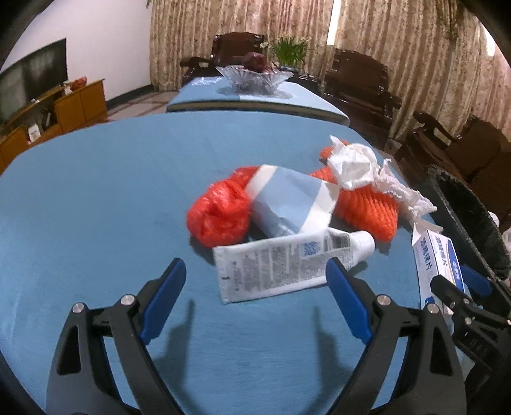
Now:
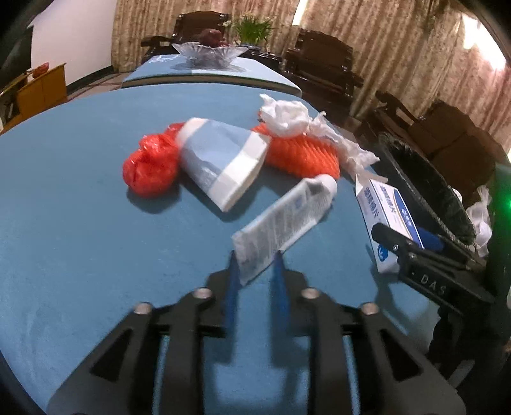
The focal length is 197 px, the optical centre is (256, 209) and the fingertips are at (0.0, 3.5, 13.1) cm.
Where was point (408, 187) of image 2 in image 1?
[457, 228]
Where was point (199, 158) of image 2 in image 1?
[275, 214]
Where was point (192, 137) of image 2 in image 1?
[265, 189]
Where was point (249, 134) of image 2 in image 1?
[320, 185]
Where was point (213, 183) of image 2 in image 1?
[289, 240]
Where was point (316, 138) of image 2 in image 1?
[381, 193]
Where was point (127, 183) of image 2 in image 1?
[192, 233]
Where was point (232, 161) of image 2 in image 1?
[308, 216]
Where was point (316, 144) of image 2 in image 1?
[380, 198]
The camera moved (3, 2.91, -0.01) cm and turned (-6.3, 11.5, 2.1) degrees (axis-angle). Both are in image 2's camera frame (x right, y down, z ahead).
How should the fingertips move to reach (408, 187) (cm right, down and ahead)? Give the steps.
Same point in image 1: (457, 228)
Lens distortion: too large to triangulate
Depth by eye ≈ 23.2 cm
Right of the camera ≈ 23.0 cm
Down from the camera ≈ -3.3 cm
Offset = (right, down, depth) − fingertips = (23.0, -3.3, 23.2) − (0.0, 3.5, 13.1) = (23.0, -6.8, 10.1) cm
Between the fingers? no
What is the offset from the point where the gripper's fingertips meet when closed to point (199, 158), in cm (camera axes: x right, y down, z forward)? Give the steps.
Same point in image 1: (275, 214)
Lens distortion: too large to triangulate
Depth by eye ≈ 15.5 cm
Right of the camera ≈ -4.8 cm
Down from the camera ≈ -4.2 cm
Offset = (right, down, depth) − fingertips = (-4.8, -4.2, 15.5) − (0.0, 3.5, 13.1) = (-4.8, -7.7, 2.4) cm
Between the fingers? no
